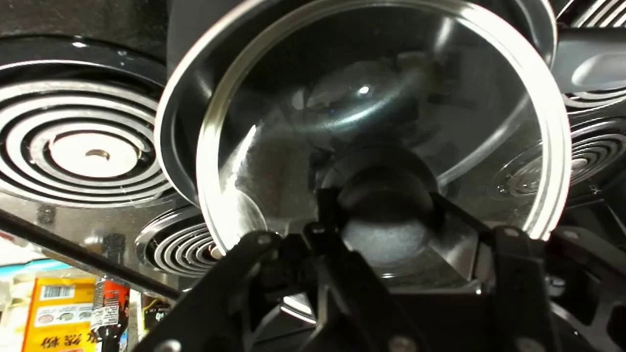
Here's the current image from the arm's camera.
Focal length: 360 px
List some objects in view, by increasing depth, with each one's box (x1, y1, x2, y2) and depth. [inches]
1. coil stove burner: [0, 38, 174, 208]; 9.2 in
2. coil stove burner: [135, 206, 222, 277]; 16.2 in
3. yellow food packet: [22, 278, 96, 352]; 21.0 in

